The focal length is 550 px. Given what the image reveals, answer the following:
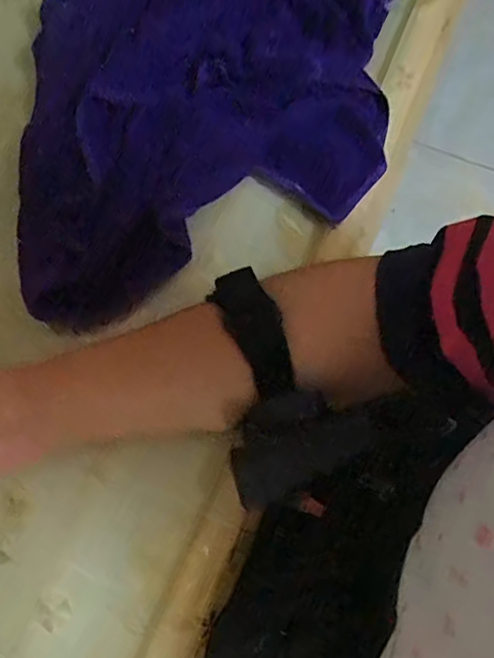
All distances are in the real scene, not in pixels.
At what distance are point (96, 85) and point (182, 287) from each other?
140 millimetres

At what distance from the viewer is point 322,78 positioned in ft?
1.20

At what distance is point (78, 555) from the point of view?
30.5 cm

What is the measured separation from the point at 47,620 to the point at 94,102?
1.008 feet

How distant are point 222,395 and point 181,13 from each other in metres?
0.25

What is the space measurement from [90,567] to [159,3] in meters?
0.35

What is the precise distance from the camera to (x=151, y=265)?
349mm

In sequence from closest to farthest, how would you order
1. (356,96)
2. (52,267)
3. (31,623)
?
(31,623) < (52,267) < (356,96)

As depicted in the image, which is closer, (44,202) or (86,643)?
(86,643)

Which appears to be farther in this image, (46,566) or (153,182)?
(153,182)

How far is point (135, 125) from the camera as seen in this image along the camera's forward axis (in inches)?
13.55

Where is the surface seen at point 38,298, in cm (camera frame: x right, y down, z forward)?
(-12.8, -1.9, 33.2)

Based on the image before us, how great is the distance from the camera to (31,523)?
308 millimetres

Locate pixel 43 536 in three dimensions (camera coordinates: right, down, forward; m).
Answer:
(-0.117, 0.119, 0.307)

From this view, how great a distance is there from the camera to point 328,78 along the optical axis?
365mm

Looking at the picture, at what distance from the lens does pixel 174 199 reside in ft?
1.15

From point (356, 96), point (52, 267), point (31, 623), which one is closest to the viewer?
point (31, 623)

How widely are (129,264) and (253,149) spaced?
0.11 metres

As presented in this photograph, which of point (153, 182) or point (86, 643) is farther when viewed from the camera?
point (153, 182)

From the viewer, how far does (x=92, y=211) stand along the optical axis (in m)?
0.34

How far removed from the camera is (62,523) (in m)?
0.31

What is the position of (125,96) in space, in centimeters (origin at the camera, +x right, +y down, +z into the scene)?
(-7.6, -14.4, 34.2)
